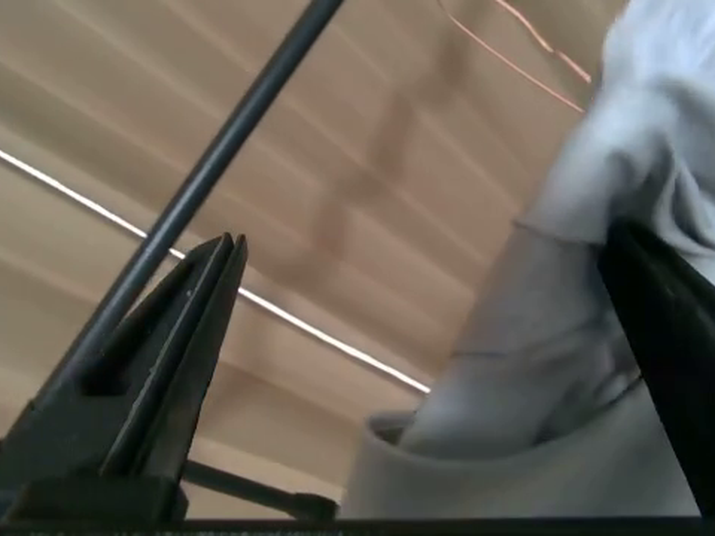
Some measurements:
- distance camera to the spot at (401, 234): 793mm
- the spot at (312, 194) compared to the spot at (26, 288), nearer: The spot at (26, 288)
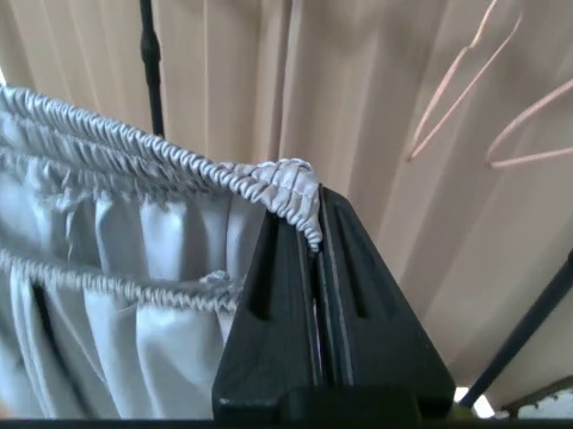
- distance camera to the spot at (572, 33): 562mm
- the spot at (537, 42) compared to the spot at (23, 19), nearer: The spot at (537, 42)
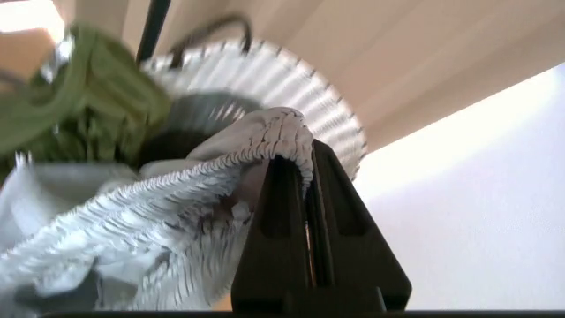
- distance camera to the spot at (422, 20): 604mm
- the spot at (402, 47) compared to the spot at (198, 69), nearer: The spot at (198, 69)
